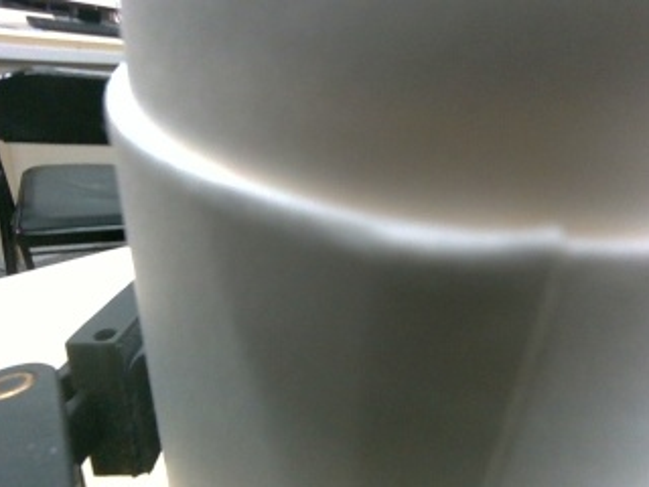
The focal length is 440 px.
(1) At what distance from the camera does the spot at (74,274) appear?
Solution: 494 millimeters
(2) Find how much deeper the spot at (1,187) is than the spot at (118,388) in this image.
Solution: 923 millimeters
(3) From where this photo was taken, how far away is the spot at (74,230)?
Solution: 1041 millimeters
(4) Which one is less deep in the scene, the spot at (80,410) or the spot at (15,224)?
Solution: the spot at (80,410)
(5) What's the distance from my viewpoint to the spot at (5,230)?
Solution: 1021 millimeters
